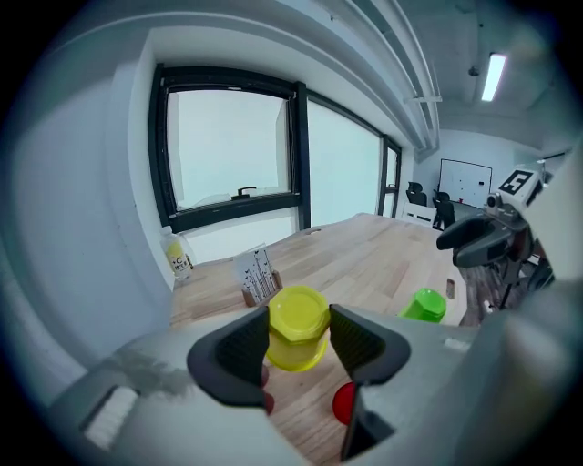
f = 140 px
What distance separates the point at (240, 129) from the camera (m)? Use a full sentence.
The point at (240, 129) appears at a camera distance of 0.702 m.

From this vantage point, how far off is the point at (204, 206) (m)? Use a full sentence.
Relative to the camera, the point at (204, 206) sits at a depth of 0.702 m.

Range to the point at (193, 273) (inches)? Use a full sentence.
The point at (193, 273) appears at a camera distance of 17.7 in.

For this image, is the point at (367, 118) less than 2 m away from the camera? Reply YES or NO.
YES.

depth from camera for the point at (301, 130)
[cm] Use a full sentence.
The point at (301, 130) lies at roughly 81.5 cm from the camera.

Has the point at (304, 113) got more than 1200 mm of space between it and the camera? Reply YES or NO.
NO.

